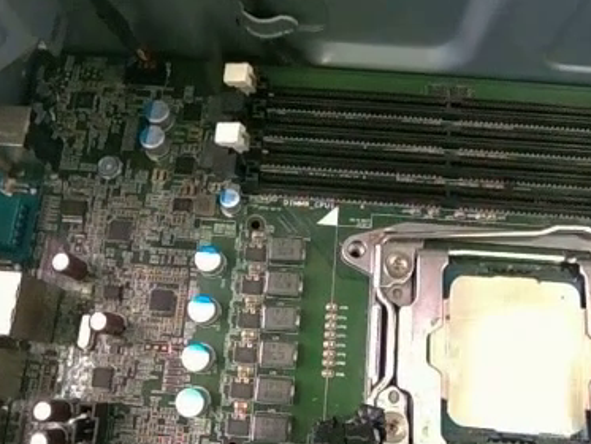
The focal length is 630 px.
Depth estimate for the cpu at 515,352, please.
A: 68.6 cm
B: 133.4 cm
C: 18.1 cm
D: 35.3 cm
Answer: C
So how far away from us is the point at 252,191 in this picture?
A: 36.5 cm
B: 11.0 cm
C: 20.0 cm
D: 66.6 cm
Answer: C
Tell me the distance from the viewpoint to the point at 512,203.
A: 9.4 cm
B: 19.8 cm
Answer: B
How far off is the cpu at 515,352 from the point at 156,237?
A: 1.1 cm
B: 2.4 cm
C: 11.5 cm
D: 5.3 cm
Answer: C
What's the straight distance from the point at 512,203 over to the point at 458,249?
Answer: 2.4 cm
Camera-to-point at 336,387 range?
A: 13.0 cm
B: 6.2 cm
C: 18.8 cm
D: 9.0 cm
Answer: C
